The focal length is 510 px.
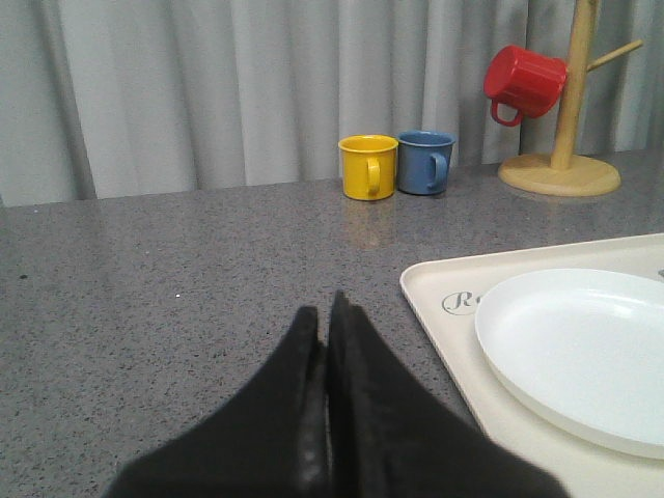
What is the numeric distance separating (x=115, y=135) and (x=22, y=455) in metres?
0.450

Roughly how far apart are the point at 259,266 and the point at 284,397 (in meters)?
0.429

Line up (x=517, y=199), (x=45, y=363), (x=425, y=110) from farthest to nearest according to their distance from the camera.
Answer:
(x=425, y=110) → (x=517, y=199) → (x=45, y=363)

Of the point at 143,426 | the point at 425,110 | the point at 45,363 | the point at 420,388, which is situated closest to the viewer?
the point at 420,388

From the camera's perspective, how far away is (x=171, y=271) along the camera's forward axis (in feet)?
1.634

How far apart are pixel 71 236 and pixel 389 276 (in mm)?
368

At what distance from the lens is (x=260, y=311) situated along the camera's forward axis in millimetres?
428

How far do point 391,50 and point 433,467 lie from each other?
2.247ft

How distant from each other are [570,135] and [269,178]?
408 millimetres

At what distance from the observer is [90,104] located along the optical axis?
63.9 cm

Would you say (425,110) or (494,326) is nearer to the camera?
(494,326)

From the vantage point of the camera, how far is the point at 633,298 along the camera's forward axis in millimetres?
405

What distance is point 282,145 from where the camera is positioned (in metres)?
0.706

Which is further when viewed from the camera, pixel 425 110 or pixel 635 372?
pixel 425 110

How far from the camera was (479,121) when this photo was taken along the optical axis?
2.501 ft

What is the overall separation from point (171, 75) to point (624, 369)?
0.575m

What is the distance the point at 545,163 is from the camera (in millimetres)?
725

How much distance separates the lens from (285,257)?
0.516 meters

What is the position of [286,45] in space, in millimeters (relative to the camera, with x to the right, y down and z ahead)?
(-59, -233, 659)

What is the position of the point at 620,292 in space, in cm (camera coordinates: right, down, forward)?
(23.0, 5.3, 41.1)

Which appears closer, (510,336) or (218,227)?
(510,336)

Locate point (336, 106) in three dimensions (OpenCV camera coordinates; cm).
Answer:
(0.5, -16.6, 70.7)

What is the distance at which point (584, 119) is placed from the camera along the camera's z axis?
0.778 m
